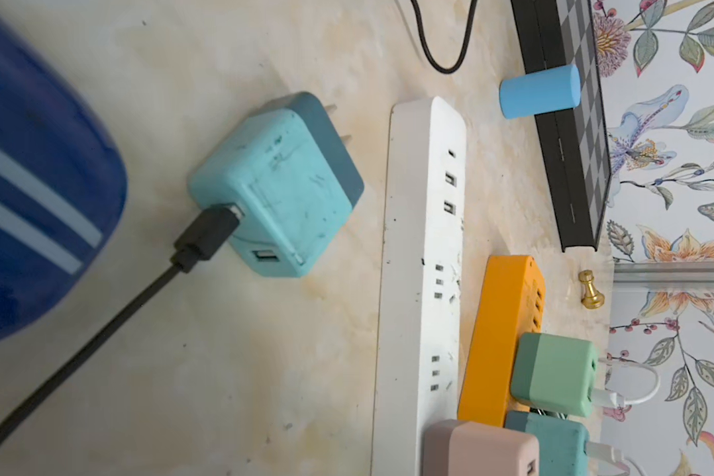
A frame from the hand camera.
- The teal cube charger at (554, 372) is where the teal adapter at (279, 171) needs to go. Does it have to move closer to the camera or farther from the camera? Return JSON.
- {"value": "farther"}
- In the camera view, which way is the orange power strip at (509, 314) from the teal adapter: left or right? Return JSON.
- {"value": "right"}
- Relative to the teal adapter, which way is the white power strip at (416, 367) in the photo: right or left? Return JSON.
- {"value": "right"}
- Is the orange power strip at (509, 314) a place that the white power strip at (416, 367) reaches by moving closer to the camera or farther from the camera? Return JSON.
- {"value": "farther"}
